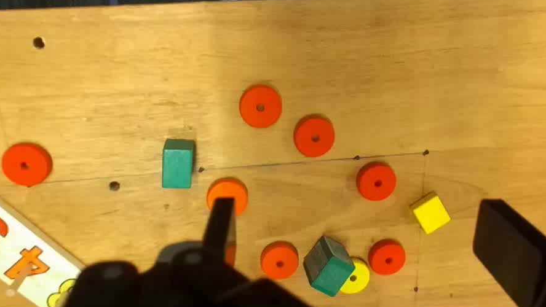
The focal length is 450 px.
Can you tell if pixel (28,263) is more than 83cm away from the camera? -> nope
